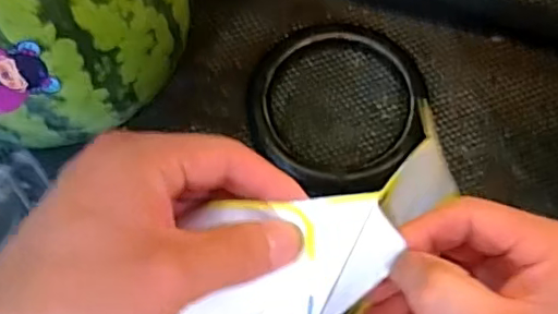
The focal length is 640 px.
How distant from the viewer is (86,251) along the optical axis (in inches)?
8.17

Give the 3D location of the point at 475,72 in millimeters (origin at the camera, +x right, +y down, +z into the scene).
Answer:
(176, -75, 559)

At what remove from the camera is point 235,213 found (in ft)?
0.852

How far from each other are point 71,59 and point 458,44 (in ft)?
1.123

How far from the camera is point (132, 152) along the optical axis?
0.760ft

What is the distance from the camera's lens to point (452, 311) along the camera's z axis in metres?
0.226

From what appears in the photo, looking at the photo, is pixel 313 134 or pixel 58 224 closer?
pixel 58 224

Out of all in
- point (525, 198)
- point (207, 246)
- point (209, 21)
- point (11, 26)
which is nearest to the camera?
point (207, 246)

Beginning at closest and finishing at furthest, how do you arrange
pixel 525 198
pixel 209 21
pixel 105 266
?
pixel 105 266 → pixel 525 198 → pixel 209 21

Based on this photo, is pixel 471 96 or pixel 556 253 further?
pixel 471 96

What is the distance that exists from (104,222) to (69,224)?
0.011 m

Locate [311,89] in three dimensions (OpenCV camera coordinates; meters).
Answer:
(0.029, -0.059, 0.562)

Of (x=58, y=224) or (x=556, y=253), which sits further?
(x=556, y=253)

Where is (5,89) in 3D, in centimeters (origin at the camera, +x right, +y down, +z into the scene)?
(-16.1, -4.0, 38.5)

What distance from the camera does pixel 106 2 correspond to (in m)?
0.377

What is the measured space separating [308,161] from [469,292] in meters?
0.313

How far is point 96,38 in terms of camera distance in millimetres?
384

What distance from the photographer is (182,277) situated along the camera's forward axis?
0.216 meters

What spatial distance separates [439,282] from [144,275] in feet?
0.337

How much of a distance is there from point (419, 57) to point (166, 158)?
0.379 m

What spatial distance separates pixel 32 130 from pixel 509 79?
39.2 cm

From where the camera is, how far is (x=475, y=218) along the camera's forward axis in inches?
10.08

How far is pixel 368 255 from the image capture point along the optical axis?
26.6 centimetres
